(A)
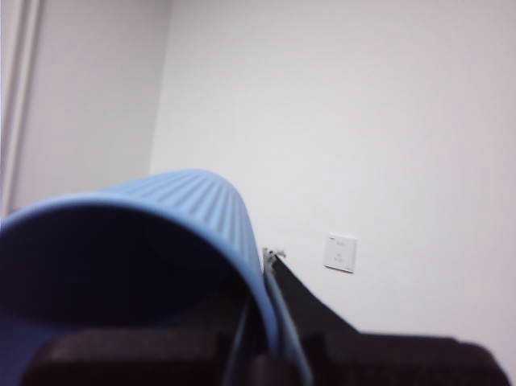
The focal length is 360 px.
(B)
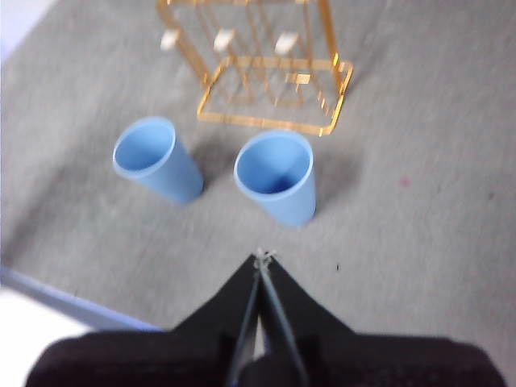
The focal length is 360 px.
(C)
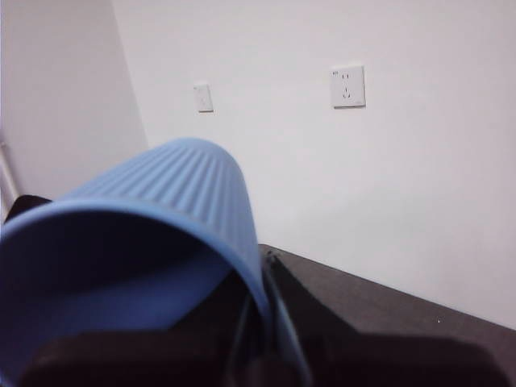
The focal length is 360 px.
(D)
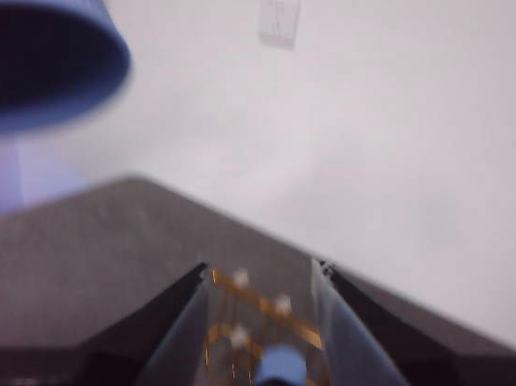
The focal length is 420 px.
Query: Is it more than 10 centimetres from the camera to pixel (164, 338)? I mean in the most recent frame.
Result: no
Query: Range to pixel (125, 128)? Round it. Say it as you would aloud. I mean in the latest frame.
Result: one hundred nineteen centimetres
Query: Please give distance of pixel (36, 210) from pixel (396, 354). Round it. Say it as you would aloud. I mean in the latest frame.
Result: one hundred five centimetres
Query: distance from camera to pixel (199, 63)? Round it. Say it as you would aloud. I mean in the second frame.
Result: fifty-six centimetres
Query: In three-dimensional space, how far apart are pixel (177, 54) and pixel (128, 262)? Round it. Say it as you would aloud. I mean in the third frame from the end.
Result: forty centimetres
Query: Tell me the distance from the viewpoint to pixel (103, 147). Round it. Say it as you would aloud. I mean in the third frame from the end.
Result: sixty-one centimetres
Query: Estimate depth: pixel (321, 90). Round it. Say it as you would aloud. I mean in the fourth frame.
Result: eighty-three centimetres
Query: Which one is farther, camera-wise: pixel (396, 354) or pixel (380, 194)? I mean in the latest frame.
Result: pixel (380, 194)
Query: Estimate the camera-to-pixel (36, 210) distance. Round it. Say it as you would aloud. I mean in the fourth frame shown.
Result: ninety-eight centimetres
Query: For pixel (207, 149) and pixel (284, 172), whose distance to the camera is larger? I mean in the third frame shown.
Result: pixel (284, 172)
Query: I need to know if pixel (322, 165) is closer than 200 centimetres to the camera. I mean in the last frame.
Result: yes
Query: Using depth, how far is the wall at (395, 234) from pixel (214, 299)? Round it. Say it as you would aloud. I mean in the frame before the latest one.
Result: eighty-two centimetres
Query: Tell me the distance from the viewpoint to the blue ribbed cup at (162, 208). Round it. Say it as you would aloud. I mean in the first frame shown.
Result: nine centimetres
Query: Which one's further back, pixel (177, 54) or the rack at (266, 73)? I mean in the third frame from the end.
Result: pixel (177, 54)
